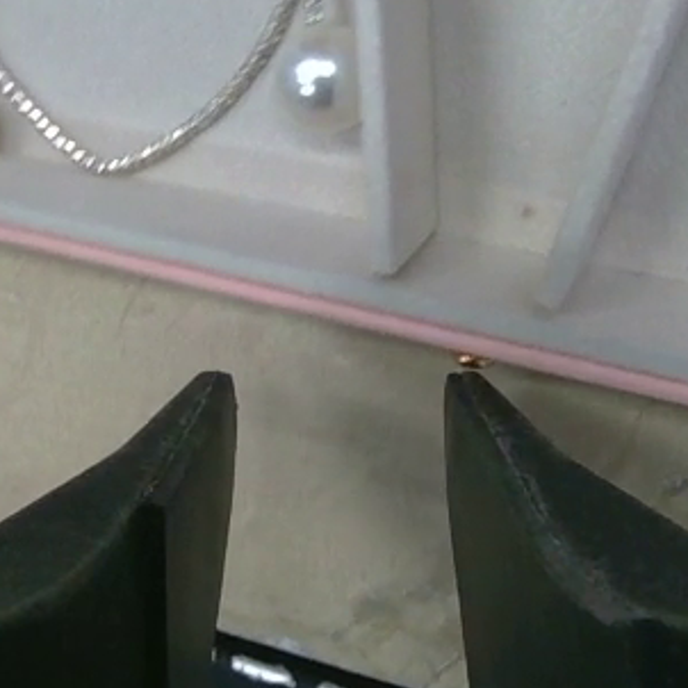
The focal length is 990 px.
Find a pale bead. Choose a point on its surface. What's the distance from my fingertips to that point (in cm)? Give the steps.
Where the fingertips would meet: at (338, 395), depth ≈ 15.0 cm
Pale bead: at (320, 60), depth ≈ 14.1 cm
Forward = object depth − fingertip depth = 14.1 − 15.0 = -0.9 cm
Right of the fingertips ≈ -0.3 cm
Down from the fingertips ≈ -4.9 cm
Total distance = √(forward² + right² + down²) = √((-0.9)² + (-0.3)² + (-4.9)²) = 5.0 cm
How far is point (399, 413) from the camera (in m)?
0.169
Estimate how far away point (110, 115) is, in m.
0.166
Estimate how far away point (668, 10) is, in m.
0.109
